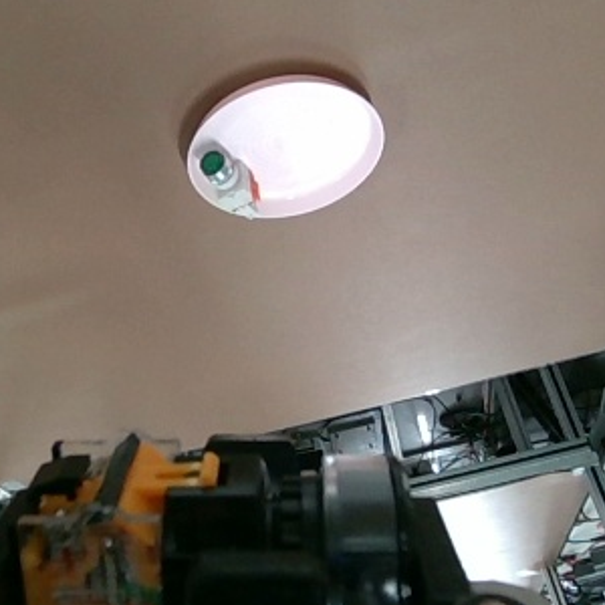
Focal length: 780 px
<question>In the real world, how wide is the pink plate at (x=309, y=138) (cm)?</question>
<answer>18.1</answer>
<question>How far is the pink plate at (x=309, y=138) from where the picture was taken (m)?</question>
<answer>0.719</answer>
